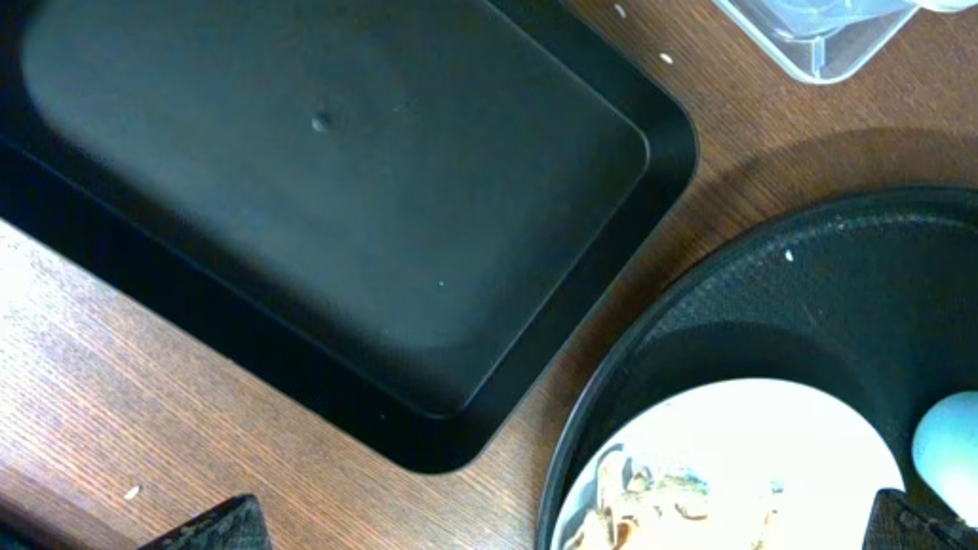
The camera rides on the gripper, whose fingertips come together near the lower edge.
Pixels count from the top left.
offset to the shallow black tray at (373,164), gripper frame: Left by 8.7 cm, up by 1.0 cm, forward by 20.0 cm.
